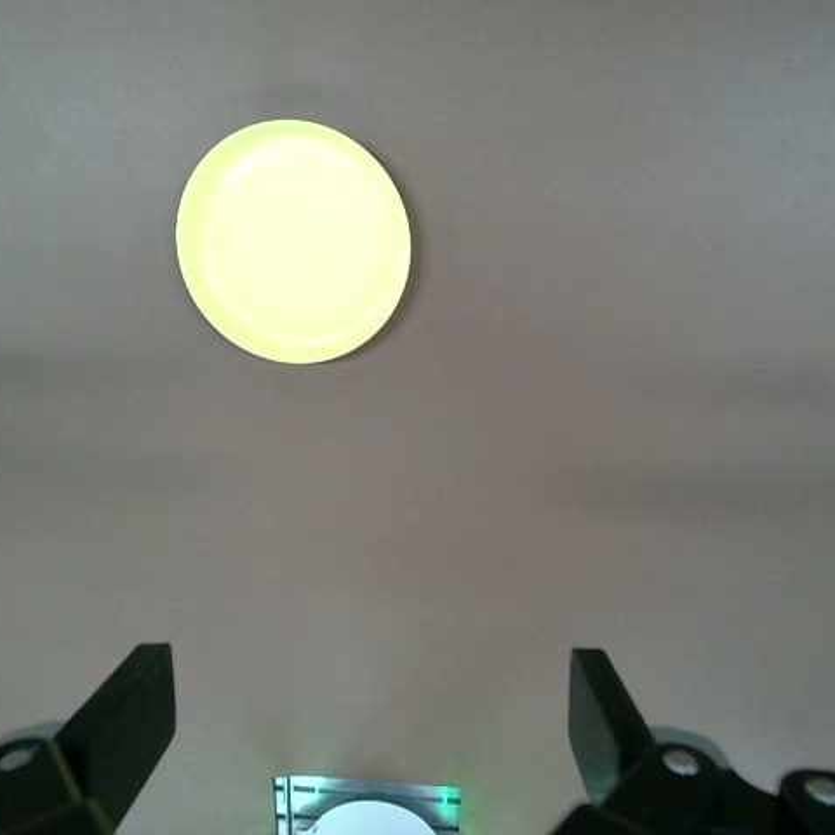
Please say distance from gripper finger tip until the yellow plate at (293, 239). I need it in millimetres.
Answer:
435 mm
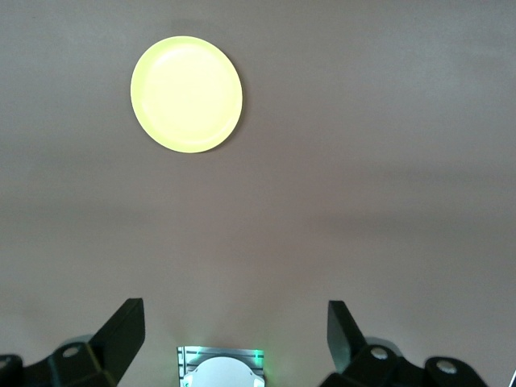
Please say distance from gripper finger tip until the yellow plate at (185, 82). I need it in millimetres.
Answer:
448 mm
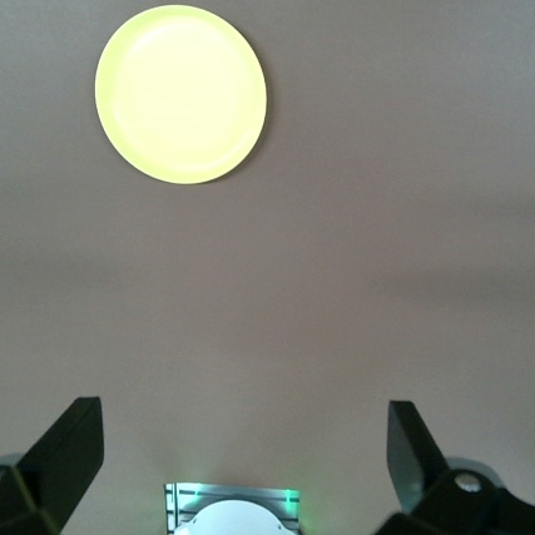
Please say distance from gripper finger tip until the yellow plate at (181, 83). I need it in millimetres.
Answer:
439 mm
